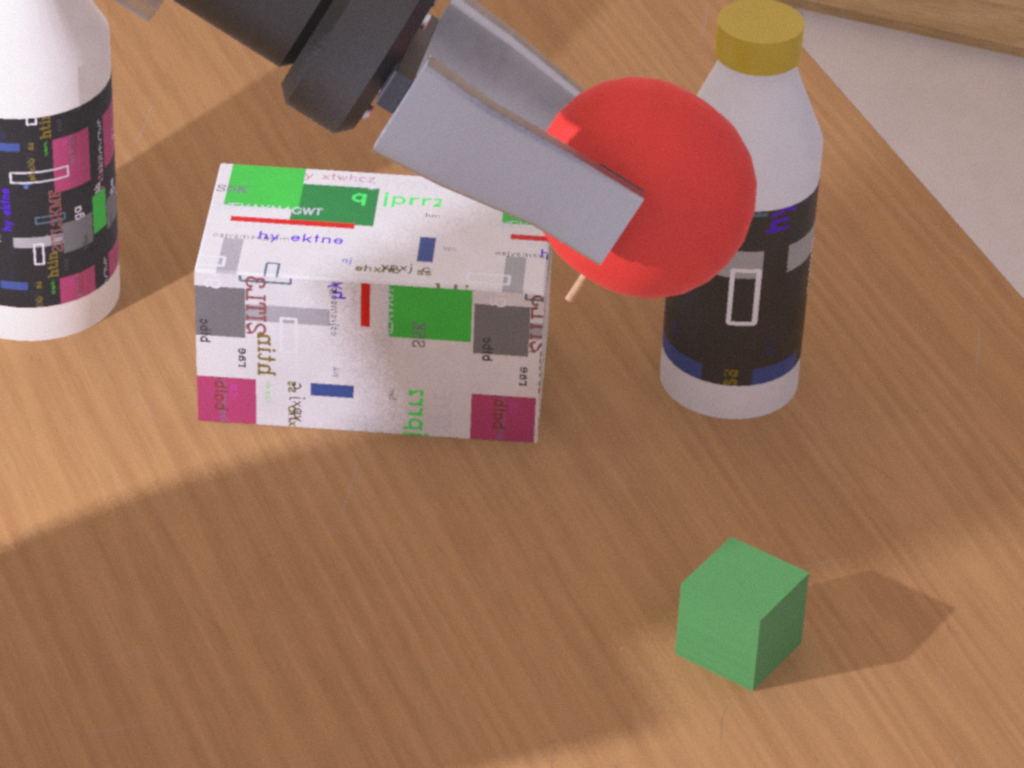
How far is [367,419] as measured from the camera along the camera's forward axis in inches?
48.50

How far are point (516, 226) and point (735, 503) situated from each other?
12.6cm

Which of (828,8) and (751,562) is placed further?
(828,8)

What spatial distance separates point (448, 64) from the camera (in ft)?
3.397

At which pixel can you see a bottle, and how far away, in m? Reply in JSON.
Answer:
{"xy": [764, 285], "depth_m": 1.216}

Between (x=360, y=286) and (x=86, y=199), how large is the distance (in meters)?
0.119

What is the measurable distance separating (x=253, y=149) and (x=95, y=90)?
0.162 m

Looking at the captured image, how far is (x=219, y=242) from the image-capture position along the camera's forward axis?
3.975 feet

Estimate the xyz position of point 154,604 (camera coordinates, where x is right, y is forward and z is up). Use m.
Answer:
(-0.121, 1.156, -0.074)

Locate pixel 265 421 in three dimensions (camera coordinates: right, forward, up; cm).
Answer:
(-8.9, 123.5, -1.4)

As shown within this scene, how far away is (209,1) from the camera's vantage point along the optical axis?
972 mm

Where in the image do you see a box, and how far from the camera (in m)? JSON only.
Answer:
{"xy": [368, 307], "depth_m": 1.202}

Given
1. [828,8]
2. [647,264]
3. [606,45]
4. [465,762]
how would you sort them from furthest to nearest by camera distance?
[828,8], [606,45], [465,762], [647,264]

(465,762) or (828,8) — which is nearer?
(465,762)

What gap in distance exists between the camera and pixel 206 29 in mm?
1457

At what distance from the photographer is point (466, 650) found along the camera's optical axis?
1143mm

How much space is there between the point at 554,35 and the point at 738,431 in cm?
28.2

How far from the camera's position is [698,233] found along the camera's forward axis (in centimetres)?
97.3

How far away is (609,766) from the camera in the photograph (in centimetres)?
110.0
